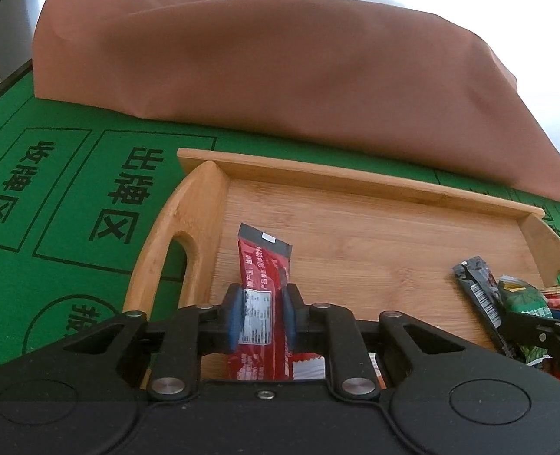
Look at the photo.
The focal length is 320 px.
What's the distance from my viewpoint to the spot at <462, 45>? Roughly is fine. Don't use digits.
Thirty-five centimetres.
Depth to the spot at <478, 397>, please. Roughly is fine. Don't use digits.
Five centimetres.
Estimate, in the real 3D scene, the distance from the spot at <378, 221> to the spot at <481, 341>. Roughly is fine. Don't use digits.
Twelve centimetres.
